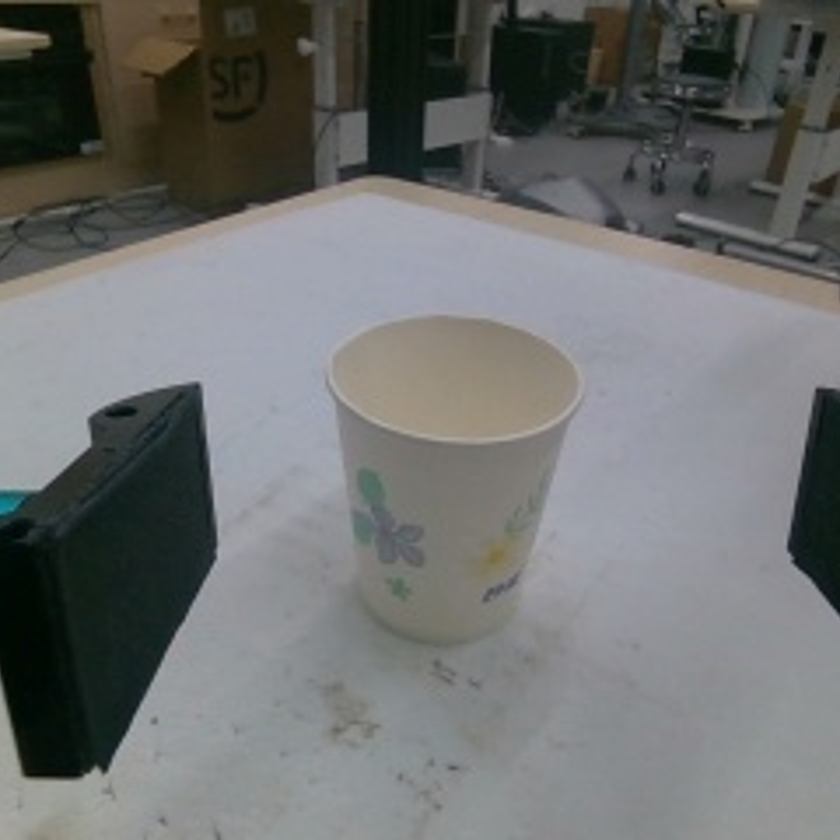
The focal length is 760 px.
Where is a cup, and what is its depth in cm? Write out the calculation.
Position in the image: (456, 393)
Opposite edges: (382, 617), (474, 320)
Size in the image = √((474 − 382)² + (617 − 320)²) = 311 px
Actual size ≈ 9.7 cm
Distance = focal length × actual size ÷ size in the image = 760 × 9.7 ÷ 311 = 23.7 cm
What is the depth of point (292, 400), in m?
0.351
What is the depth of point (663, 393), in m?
0.375
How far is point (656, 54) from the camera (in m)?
4.516
